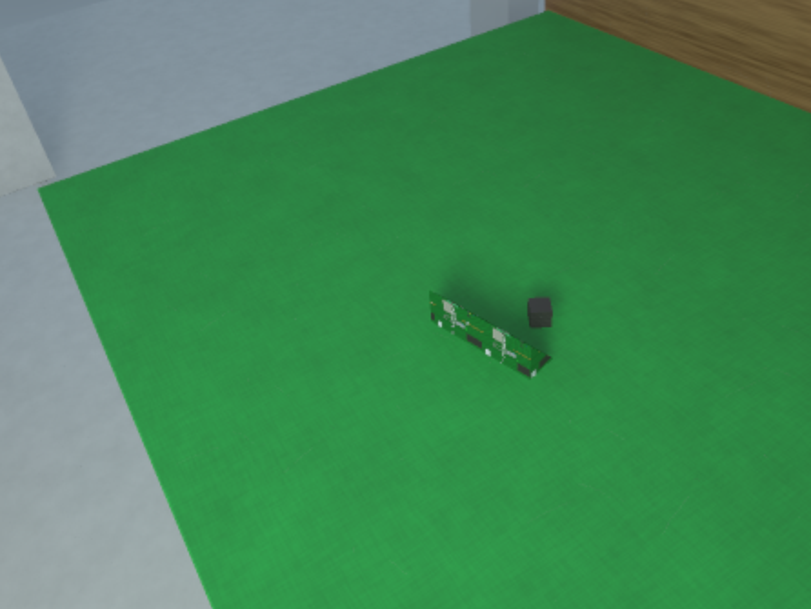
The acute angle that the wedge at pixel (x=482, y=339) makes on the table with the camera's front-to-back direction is 41°.
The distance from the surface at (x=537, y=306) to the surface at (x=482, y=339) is 3 inches.
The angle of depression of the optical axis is 42°.
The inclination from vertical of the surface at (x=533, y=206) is 90°.
